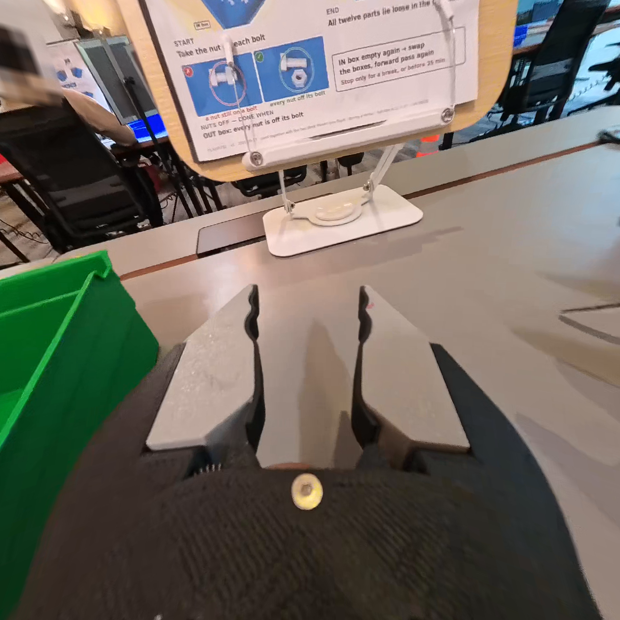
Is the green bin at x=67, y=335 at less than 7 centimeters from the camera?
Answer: Nope
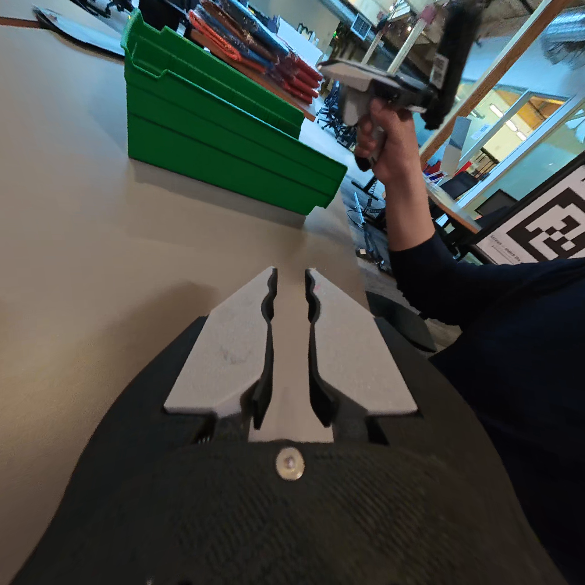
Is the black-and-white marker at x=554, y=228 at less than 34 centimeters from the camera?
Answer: Nope
